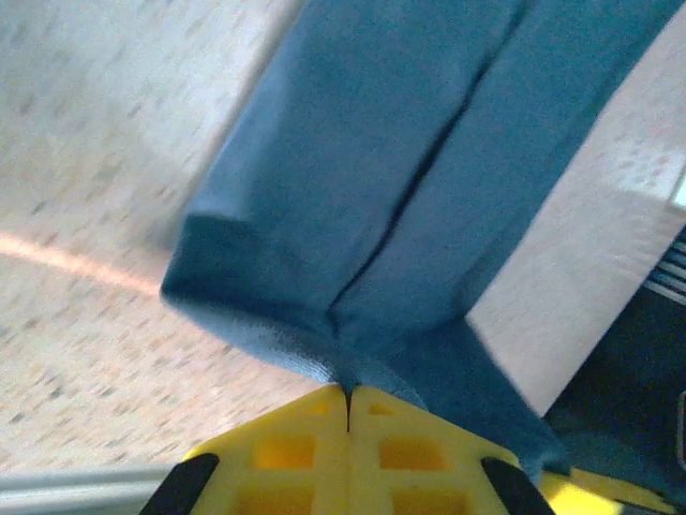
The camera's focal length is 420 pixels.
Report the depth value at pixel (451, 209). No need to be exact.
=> It's 9 in away.
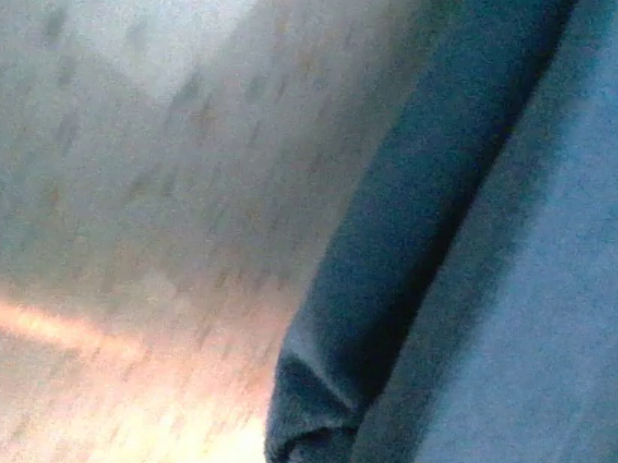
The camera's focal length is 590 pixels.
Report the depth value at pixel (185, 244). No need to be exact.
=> It's 4 in away.
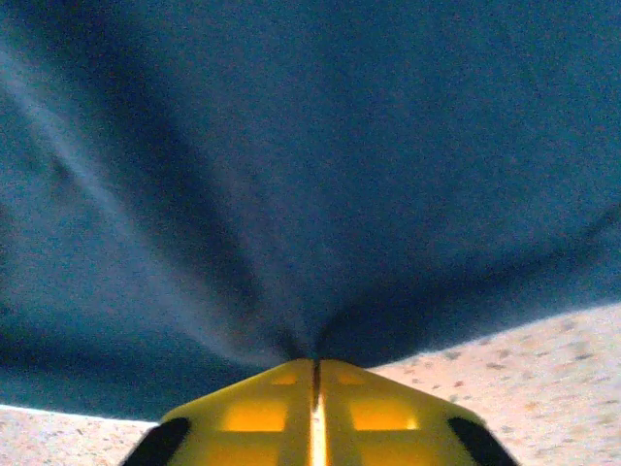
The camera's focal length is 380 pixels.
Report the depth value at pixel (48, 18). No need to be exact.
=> It's 3 in away.
